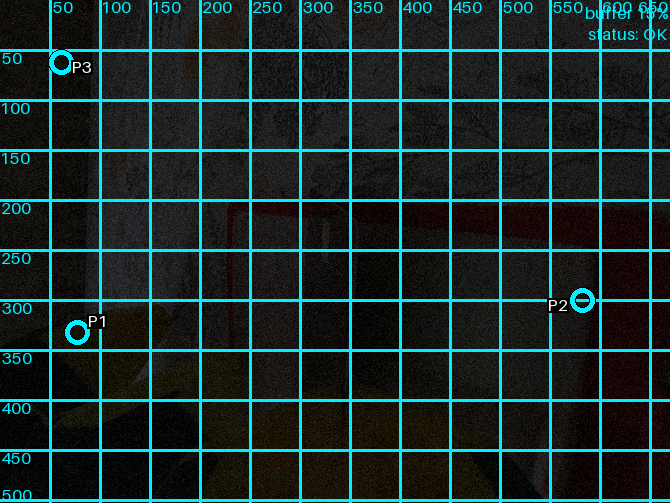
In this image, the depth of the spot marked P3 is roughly twenty-one inches.
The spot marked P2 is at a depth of three inches.
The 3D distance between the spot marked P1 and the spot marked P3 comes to twenty inches.
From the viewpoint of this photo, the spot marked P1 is nine inches away.
